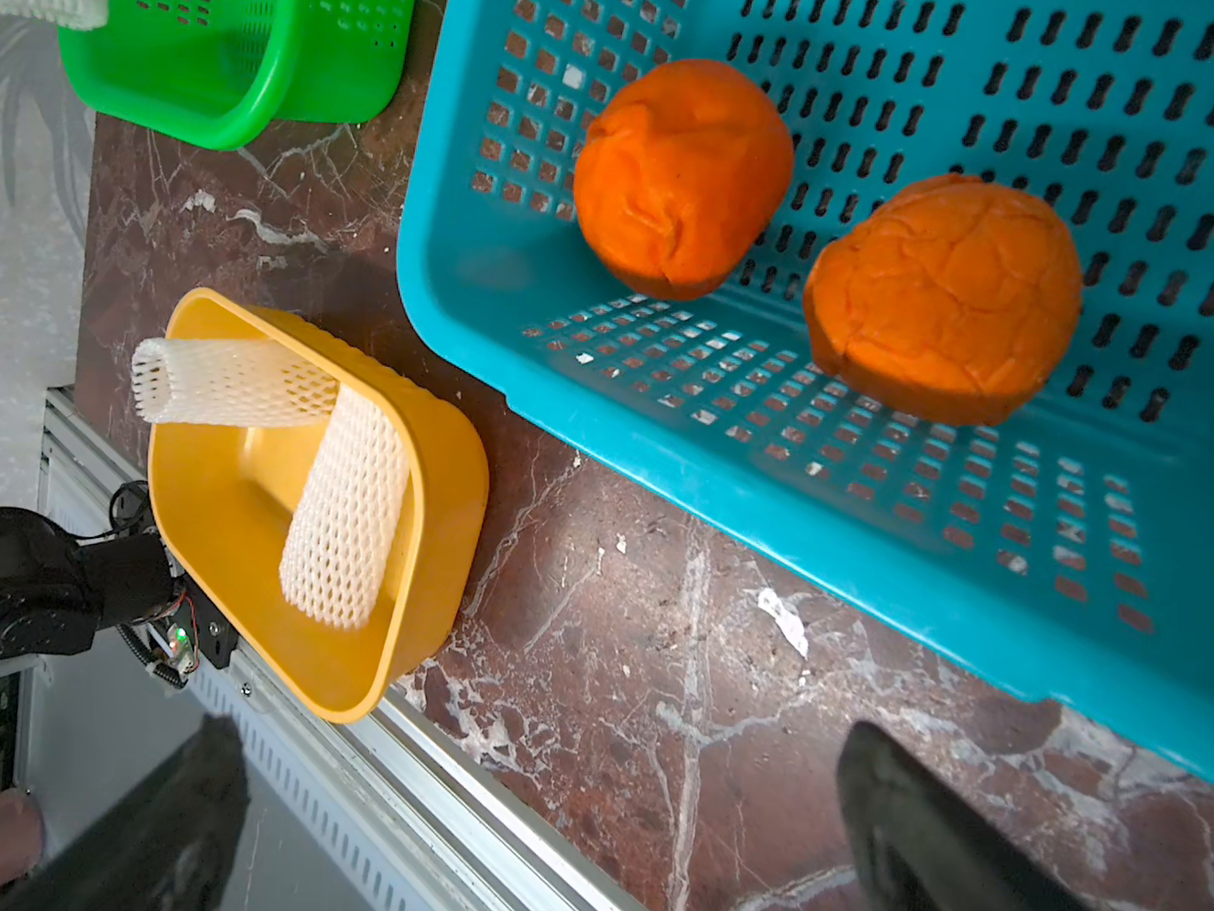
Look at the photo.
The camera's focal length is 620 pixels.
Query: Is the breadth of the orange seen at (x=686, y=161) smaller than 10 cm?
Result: Yes.
